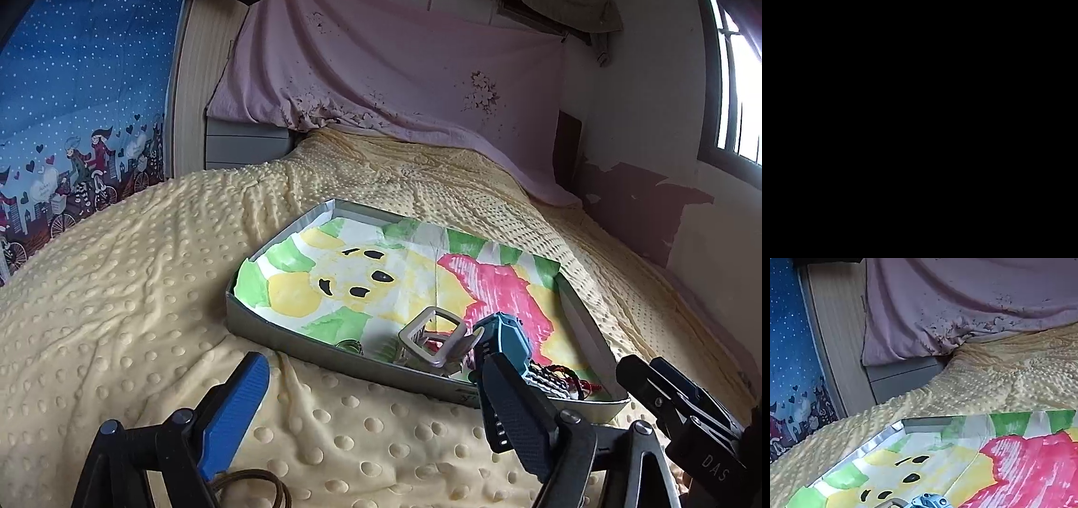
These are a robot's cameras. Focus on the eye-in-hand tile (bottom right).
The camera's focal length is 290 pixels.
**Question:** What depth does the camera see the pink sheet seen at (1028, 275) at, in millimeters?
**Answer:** About 1331 mm.

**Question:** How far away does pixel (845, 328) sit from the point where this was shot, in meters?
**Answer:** The depth is 1.482 m.

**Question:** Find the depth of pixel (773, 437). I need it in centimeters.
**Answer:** About 97.1 cm from the camera.

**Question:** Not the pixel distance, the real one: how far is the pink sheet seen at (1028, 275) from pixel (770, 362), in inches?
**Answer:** approx 47.7 in

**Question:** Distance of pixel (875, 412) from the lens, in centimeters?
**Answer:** About 64.3 cm from the camera.

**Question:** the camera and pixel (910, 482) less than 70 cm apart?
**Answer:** Yes.

